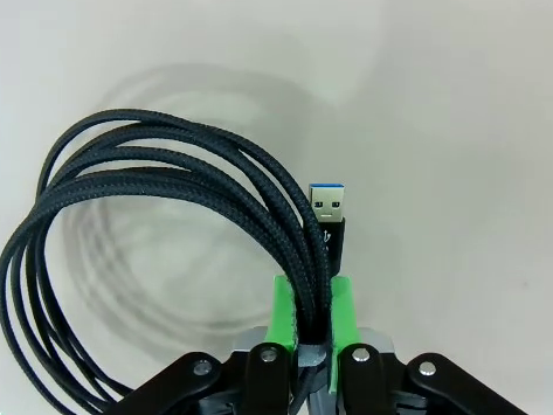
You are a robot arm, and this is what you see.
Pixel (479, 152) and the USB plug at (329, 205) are 0.07m apart.
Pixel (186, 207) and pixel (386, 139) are 0.09m apart.
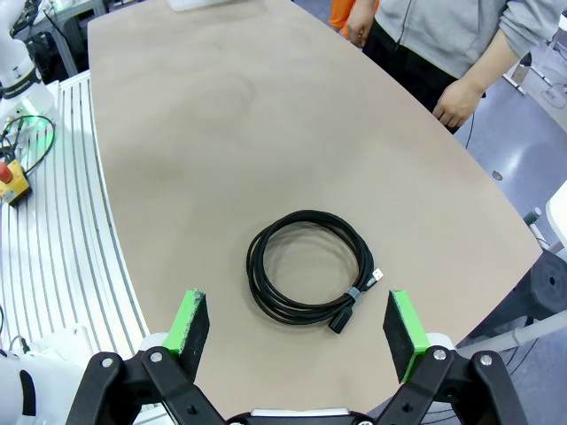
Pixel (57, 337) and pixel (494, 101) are 2.97m apart.
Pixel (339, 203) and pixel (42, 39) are 2.46m apart.
